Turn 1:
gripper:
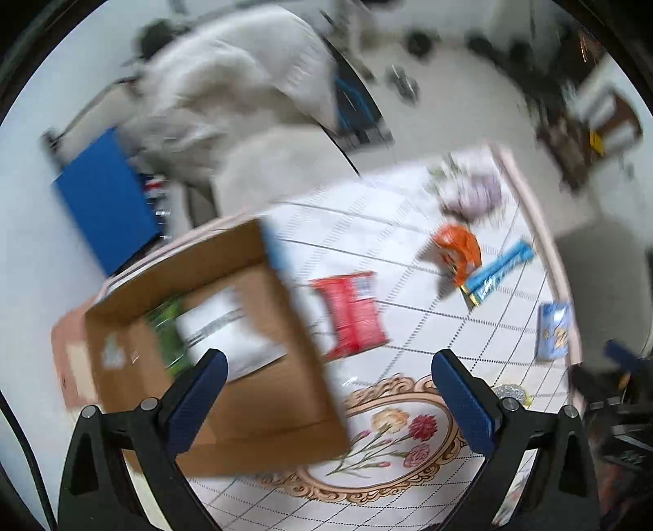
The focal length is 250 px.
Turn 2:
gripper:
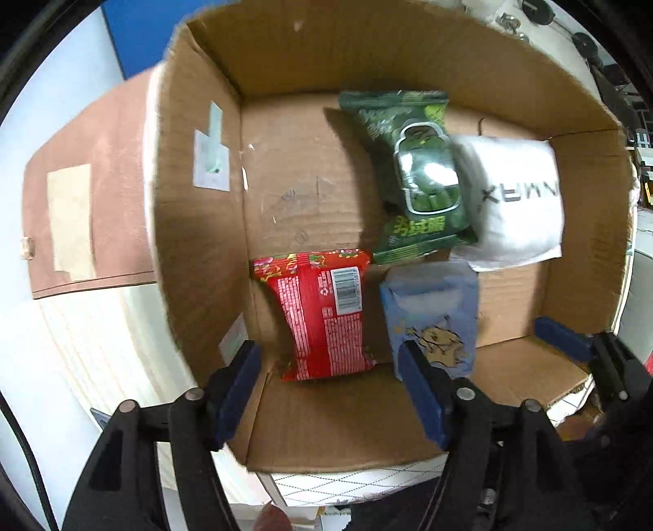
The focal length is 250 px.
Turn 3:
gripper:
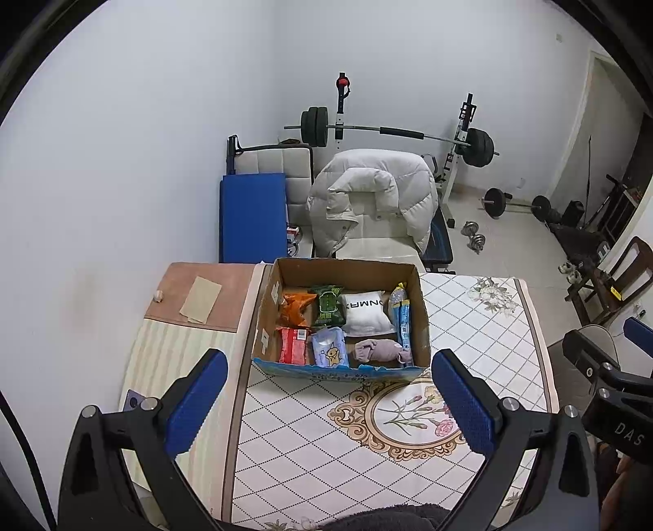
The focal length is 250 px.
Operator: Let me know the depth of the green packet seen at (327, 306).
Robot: 56.3cm
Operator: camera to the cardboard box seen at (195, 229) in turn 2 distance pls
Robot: 10.7cm
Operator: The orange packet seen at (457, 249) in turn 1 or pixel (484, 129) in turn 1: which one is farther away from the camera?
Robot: pixel (484, 129) in turn 1
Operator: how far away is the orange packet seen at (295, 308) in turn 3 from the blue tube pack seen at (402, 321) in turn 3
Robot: 23.7cm
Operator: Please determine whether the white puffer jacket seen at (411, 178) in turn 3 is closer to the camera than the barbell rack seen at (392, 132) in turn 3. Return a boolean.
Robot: true
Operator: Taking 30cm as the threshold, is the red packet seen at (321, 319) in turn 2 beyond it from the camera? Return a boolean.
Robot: false
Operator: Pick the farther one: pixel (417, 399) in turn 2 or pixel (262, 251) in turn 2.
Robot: pixel (262, 251) in turn 2
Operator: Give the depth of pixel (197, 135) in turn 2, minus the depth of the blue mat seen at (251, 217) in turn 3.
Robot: -93.6cm
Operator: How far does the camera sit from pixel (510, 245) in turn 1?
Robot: 33.3cm
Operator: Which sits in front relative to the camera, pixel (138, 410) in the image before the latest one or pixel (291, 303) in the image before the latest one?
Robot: pixel (138, 410) in the image before the latest one
